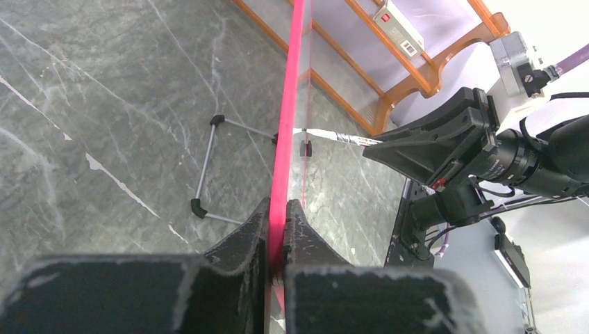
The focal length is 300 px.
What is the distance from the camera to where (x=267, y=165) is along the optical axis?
1.503ft

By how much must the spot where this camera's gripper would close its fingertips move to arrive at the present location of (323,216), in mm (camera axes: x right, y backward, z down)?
(55, -339, 59)

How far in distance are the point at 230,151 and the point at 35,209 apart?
22.2 cm

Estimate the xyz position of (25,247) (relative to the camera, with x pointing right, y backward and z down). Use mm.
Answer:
(-230, -255, 67)

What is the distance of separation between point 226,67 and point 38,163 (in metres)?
0.292

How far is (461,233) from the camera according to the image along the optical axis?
0.759m

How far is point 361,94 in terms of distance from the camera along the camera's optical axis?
71.1 cm

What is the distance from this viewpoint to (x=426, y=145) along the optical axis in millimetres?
313

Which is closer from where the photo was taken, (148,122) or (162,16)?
(148,122)

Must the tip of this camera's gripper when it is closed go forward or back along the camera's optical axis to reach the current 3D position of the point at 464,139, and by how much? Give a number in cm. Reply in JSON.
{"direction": "forward", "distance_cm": 13.6}

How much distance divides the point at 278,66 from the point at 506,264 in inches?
32.67

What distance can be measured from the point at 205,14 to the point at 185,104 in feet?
0.660

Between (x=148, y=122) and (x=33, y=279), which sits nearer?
(x=33, y=279)

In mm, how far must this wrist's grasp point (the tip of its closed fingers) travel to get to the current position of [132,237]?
231

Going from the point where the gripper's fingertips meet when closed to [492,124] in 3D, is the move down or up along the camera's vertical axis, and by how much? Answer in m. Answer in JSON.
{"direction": "up", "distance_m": 0.059}

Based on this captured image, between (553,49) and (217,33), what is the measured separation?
0.670 m

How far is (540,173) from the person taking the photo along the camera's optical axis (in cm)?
29.6

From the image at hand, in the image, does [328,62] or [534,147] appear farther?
[328,62]

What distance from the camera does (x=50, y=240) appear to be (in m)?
0.266

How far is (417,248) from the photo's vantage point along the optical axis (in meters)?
0.601

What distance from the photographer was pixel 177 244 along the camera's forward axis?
33.2 centimetres

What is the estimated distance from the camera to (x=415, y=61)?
25.20 inches

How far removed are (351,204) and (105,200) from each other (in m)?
0.386

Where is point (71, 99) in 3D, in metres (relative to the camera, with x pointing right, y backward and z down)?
(-0.242, -0.324, -0.075)

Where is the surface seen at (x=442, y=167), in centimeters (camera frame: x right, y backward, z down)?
(15.8, -31.8, -0.2)

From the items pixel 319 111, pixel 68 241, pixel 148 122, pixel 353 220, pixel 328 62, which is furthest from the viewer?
pixel 328 62

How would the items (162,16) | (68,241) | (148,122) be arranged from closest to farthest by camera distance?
1. (68,241)
2. (148,122)
3. (162,16)
